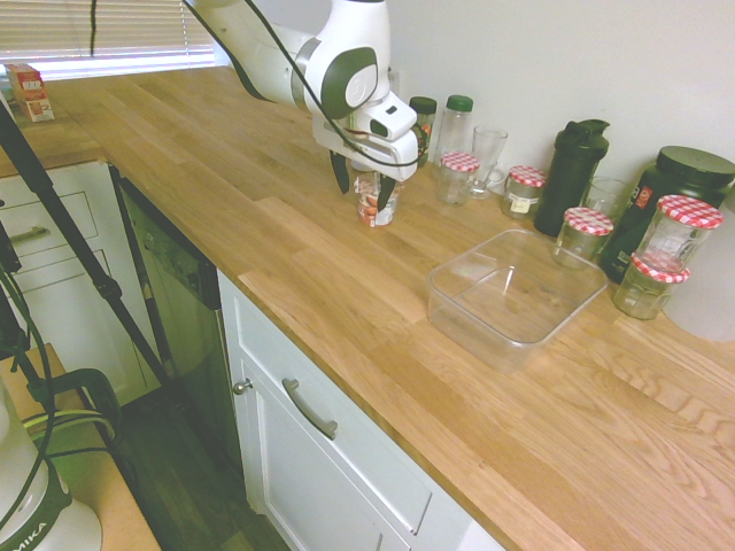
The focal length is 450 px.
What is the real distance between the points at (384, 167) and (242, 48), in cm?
26.7
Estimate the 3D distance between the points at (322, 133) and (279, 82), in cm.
20.3
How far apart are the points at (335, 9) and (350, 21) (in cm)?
2.4
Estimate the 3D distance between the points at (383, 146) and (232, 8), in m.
0.279
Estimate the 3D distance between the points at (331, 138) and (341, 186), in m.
0.102
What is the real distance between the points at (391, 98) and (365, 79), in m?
0.109
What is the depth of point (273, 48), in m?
0.553
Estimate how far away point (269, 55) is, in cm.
55.6
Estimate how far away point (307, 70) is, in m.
0.536
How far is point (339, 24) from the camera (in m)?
0.542
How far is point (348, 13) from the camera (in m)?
0.545
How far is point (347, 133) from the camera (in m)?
0.727
